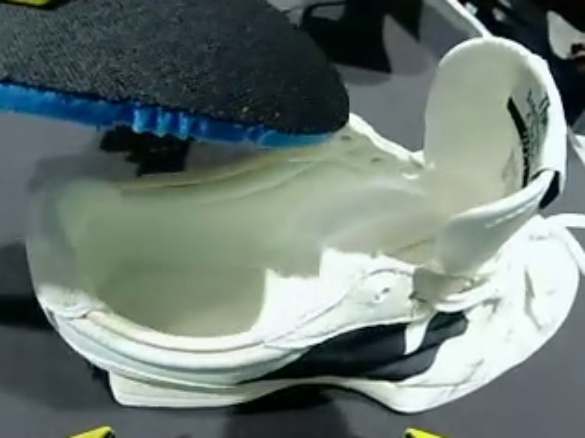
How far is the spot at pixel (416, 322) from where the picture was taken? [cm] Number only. 14.6
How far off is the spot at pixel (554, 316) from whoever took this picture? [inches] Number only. 7.1
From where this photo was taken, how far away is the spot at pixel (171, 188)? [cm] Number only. 14.8
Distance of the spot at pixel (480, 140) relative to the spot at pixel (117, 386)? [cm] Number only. 19.4
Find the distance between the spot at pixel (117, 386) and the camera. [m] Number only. 0.171
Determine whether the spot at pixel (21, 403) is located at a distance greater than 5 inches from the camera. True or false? true
